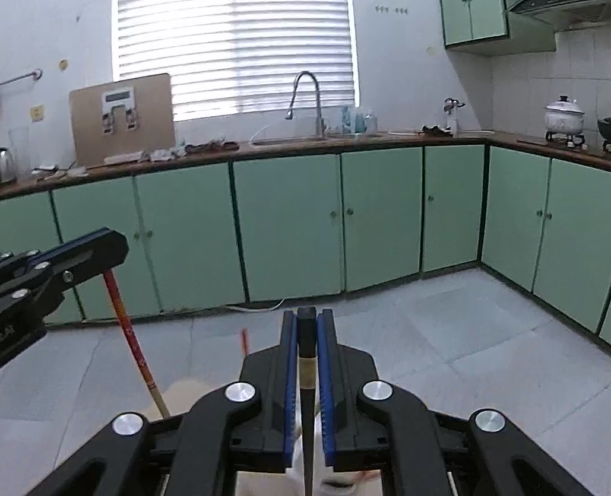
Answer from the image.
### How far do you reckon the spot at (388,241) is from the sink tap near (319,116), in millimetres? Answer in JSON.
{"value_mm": 793}

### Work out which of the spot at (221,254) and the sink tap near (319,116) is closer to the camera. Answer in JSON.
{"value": "spot at (221,254)"}

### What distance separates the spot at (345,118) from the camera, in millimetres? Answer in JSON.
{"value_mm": 2122}

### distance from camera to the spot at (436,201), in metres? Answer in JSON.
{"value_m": 1.844}

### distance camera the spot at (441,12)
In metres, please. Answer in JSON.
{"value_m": 1.999}

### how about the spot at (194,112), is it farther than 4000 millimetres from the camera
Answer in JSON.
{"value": false}

